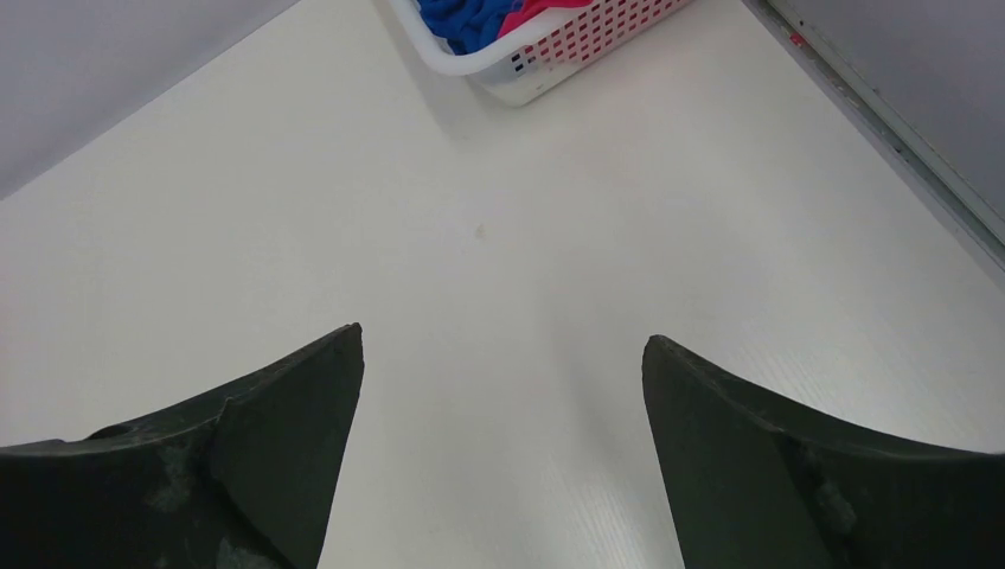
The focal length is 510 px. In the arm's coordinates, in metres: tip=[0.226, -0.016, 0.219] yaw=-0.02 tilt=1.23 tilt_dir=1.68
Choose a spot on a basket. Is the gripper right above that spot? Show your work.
Basket: at (559, 38)
Where the gripper would land: (605, 409)
Gap right in the picture ≈ -0.006 m
Gap up in the picture ≈ 0.245 m
Picture right, in the arm's axes = (cos(yaw), sin(yaw)) = (cos(-0.02), sin(-0.02)) = (1.000, -0.020)
Picture up, in the arm's axes = (-sin(yaw), cos(yaw)) = (0.020, 1.000)
Move = gap right · picture right + gap up · picture up = -0.006 · (1.000, -0.020) + 0.245 · (0.020, 1.000) = (-0.001, 0.245) m
Goal = tip + move = (0.226, -0.016) + (-0.001, 0.245) = (0.225, 0.229) m
Distance to move = √((-0.001)² + 0.245²) = 0.245 m
Lined up (within 0.02 m)? 0.245 ≥ 0.02, so no
